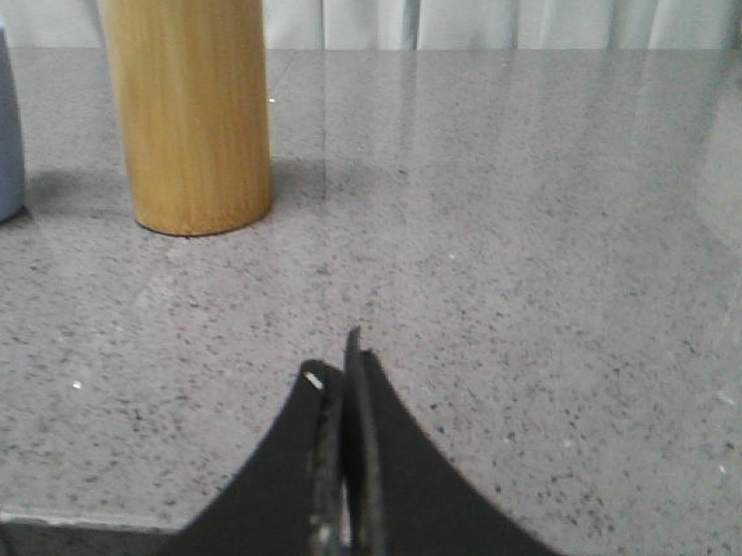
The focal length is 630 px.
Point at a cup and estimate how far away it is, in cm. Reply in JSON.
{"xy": [182, 26], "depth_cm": 29.6}
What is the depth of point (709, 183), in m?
0.40
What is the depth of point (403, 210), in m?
0.37
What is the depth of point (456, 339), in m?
0.27
